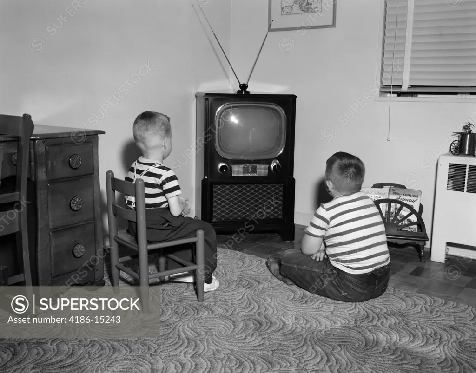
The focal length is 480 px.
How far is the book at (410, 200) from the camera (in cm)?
272.5
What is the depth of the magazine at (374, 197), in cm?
274.6
